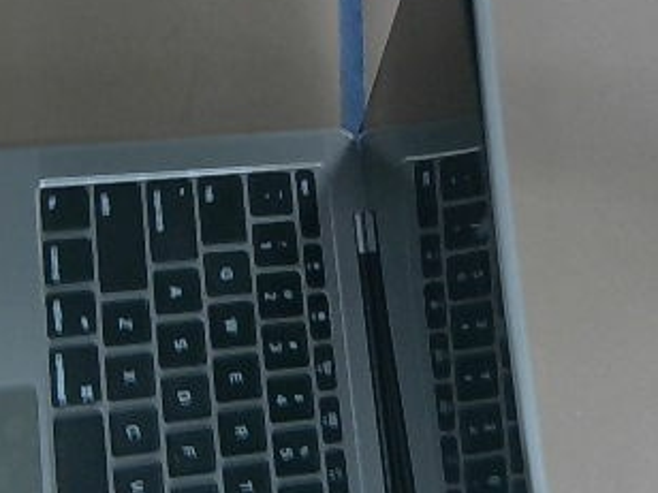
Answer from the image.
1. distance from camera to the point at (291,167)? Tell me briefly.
Around 0.386 meters.
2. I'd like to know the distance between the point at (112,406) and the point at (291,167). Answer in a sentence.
They're about 0.110 meters apart.
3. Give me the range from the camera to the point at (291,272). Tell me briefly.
Roughly 0.378 meters.
